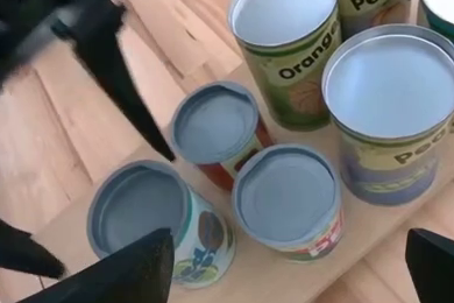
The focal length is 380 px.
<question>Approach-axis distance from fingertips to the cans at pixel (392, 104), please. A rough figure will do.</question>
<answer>4 inches</answer>
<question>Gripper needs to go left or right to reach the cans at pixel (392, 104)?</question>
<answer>right</answer>
